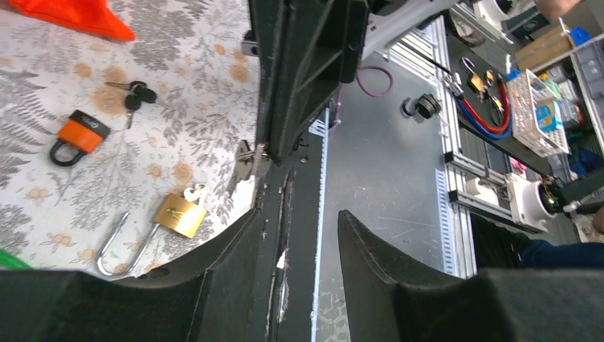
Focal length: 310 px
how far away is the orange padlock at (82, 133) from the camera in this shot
Approximately 38.6 centimeters.
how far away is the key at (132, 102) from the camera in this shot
Approximately 44.6 centimeters.
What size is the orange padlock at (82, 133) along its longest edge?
7.1 centimeters end to end.
